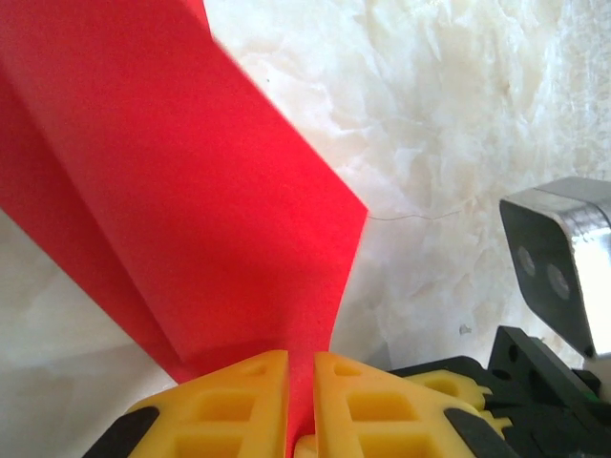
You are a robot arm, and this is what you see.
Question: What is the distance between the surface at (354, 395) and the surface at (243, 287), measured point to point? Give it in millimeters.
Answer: 40 millimeters

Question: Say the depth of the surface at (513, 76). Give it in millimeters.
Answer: 245 millimeters

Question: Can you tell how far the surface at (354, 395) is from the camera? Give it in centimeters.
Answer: 7.0 centimeters

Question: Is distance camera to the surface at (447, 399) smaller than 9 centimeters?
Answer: yes

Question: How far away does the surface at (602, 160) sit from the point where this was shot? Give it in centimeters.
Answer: 40.3 centimeters

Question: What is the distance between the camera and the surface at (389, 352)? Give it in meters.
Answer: 0.163 meters

